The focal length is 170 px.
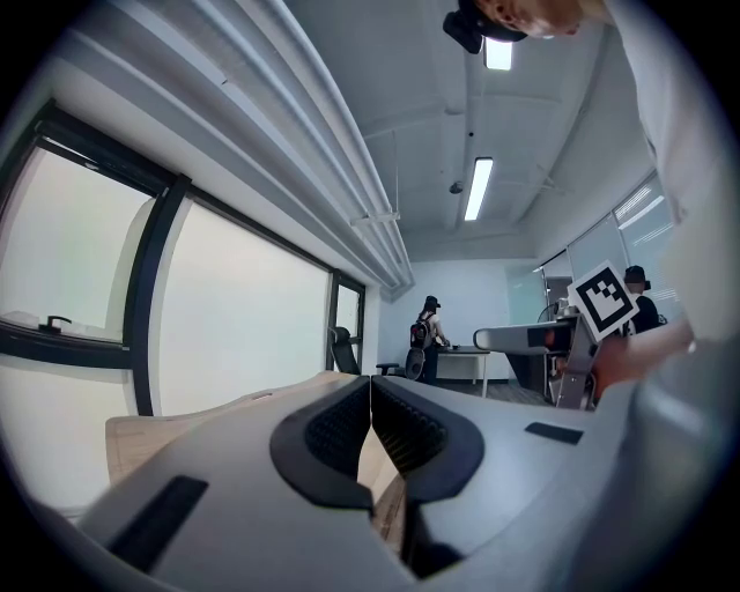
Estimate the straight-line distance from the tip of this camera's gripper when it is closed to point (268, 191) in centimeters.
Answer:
110.5

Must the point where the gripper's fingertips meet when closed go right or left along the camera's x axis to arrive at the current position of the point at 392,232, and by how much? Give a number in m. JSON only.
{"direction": "right", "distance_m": 0.222}

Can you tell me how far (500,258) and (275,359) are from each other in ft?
13.913

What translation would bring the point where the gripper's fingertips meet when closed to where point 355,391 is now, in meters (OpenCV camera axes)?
(-0.015, 0.001, -0.020)

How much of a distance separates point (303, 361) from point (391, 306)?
7.922 ft

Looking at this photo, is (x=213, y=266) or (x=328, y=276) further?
(x=328, y=276)

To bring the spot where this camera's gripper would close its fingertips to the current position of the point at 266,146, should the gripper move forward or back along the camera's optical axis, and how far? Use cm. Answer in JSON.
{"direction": "forward", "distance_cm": 57.1}

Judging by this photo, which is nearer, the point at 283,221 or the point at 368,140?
the point at 283,221

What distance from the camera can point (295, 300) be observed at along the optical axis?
151.1 centimetres

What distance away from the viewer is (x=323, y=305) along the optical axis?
1916 millimetres

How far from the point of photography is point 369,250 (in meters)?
2.015

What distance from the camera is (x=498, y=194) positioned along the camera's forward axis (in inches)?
96.72

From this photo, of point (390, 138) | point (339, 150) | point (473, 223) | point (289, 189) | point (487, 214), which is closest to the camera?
point (339, 150)

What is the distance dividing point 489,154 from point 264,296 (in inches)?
123.51

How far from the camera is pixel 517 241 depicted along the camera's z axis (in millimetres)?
3090

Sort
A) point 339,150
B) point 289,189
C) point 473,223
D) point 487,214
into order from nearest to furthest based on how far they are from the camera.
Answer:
point 339,150, point 289,189, point 487,214, point 473,223

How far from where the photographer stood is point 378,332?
2.747m

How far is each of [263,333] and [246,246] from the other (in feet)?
2.086

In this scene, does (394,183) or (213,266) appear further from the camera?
(394,183)

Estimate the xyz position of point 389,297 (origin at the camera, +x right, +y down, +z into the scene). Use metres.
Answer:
(0.434, 0.074, 3.616)

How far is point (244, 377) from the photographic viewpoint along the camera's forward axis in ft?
3.233

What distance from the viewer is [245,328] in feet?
3.389

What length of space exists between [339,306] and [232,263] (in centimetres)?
140.6

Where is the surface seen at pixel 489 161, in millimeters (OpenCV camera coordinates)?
(1286, -1413, 1359)

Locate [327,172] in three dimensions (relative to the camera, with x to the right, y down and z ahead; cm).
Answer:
(-23.2, -69.8, 87.1)

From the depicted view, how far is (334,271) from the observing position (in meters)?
2.034

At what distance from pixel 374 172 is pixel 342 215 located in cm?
50.0
